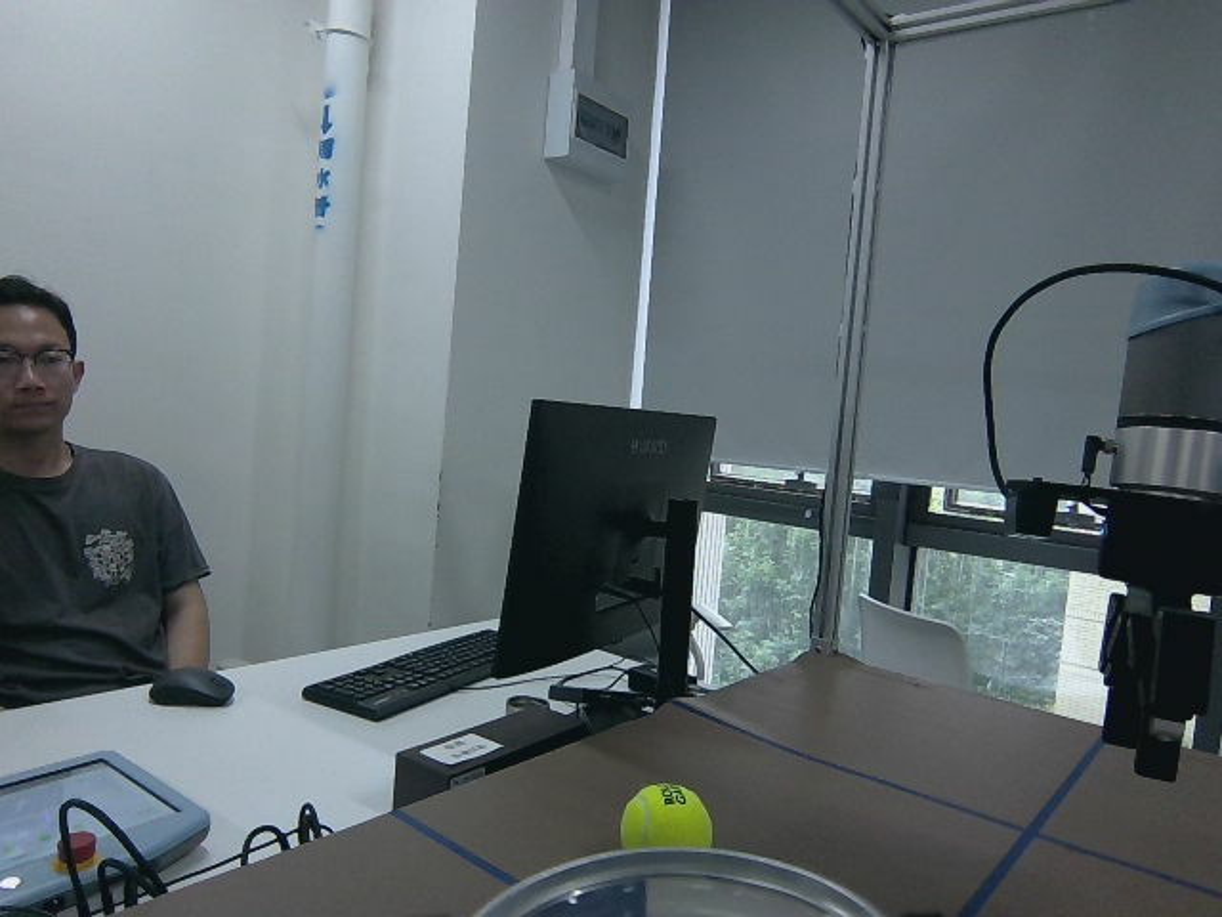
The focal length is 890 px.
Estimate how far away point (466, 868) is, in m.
0.649
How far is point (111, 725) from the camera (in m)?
1.094
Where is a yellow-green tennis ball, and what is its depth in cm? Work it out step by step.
Pixel: (663, 816)
Opposite edges: (623, 815), (707, 815)
Apparent size = 707 − 623 = 84 px
True size ≈ 6.2 cm
Distance from the camera = focal length × true size ÷ apparent size = 890 × 6.2 ÷ 84 = 65.7 cm
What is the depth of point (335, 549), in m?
2.556
